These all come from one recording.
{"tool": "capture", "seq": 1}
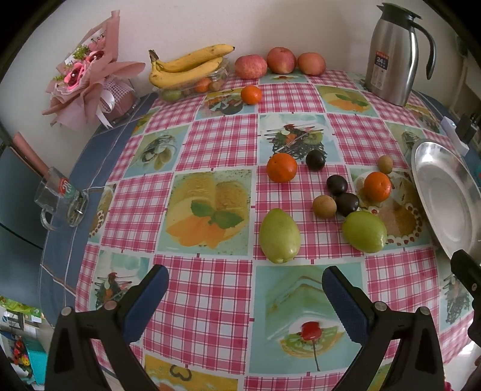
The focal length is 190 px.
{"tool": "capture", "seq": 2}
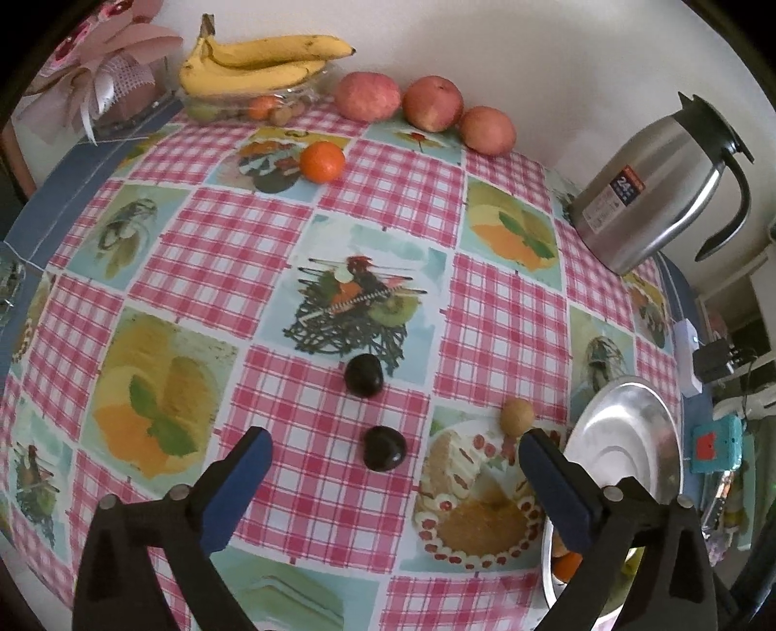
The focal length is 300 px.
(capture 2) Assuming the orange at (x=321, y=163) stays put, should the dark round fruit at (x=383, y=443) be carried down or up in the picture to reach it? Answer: up
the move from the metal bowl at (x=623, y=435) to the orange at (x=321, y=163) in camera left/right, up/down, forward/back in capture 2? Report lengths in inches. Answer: 11.4 left, then 9.5 up, then 0.4 back
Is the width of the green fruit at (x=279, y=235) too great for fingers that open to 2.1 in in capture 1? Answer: no
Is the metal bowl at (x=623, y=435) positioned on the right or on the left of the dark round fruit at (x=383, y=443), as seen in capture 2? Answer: right
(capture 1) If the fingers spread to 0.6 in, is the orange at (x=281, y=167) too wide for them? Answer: yes
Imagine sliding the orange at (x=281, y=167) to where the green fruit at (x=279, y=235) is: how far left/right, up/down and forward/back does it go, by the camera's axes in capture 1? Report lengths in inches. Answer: 0.4 left, then 2.8 down, then 1.6 back
